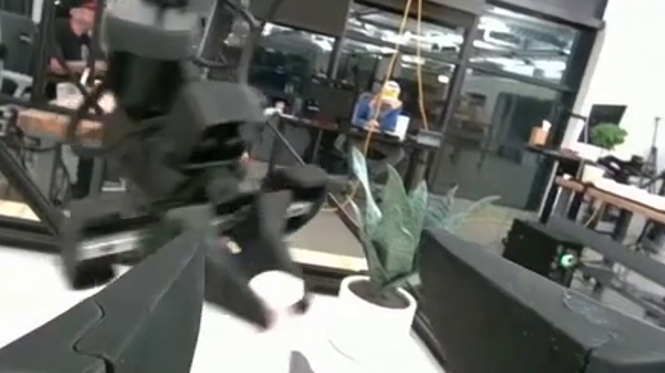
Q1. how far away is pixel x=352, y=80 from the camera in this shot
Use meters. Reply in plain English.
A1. Roughly 4.35 meters.

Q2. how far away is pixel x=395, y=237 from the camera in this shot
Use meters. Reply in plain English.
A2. Roughly 0.58 meters.

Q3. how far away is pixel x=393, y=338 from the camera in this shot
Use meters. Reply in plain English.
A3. Roughly 0.61 meters.

